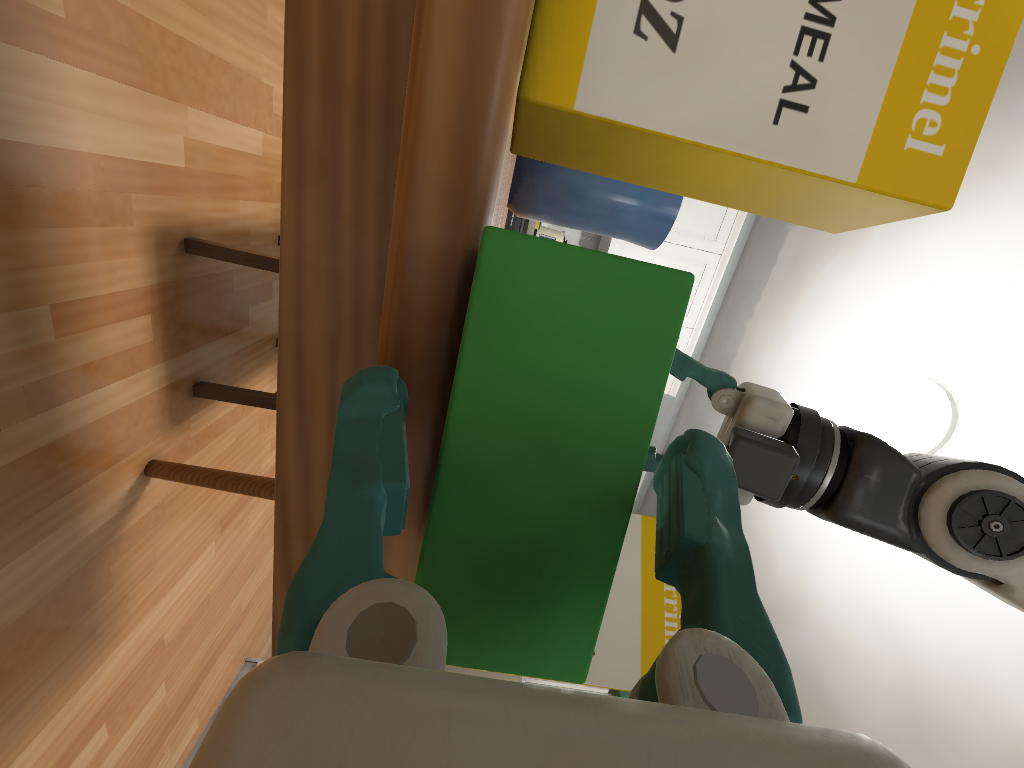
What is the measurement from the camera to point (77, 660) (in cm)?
96.1

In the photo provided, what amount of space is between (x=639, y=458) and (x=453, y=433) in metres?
0.045

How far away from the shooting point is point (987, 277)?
1495 millimetres

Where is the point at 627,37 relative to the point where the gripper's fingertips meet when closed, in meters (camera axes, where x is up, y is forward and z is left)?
(0.117, 0.006, -0.028)

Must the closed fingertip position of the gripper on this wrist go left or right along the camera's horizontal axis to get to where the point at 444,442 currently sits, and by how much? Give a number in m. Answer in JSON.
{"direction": "left", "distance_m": 0.023}

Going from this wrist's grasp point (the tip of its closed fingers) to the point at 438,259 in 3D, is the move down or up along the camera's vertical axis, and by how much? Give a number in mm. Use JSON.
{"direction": "up", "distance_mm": 50}

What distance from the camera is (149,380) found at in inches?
39.61

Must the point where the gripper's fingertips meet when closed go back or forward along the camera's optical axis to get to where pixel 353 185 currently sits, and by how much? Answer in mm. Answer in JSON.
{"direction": "forward", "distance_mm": 71}

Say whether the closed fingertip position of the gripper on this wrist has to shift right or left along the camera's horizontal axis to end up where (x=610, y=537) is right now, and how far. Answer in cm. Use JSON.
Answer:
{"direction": "right", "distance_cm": 1.8}

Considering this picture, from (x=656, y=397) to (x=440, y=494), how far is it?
0.186 feet

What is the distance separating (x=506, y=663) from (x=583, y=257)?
104 millimetres

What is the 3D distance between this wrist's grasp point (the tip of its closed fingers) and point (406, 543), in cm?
8.3

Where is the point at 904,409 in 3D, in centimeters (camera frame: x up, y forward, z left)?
(-9.6, 159.4, -147.2)

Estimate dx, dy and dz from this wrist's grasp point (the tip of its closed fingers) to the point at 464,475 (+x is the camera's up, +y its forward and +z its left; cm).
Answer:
(-0.9, -2.0, 1.9)

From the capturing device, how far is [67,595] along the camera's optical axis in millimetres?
900

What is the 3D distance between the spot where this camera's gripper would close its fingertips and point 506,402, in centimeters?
2.6

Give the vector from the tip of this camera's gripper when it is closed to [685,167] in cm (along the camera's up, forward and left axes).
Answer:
(9.1, 3.1, -5.6)

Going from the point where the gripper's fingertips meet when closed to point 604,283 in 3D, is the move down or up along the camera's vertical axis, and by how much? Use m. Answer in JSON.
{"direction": "up", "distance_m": 0.035}

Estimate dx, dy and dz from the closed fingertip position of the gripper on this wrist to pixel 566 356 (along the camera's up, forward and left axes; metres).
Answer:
(0.019, -0.024, -0.006)

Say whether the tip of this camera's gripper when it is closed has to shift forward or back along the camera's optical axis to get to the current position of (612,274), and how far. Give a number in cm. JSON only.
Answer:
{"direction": "back", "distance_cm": 2.6}
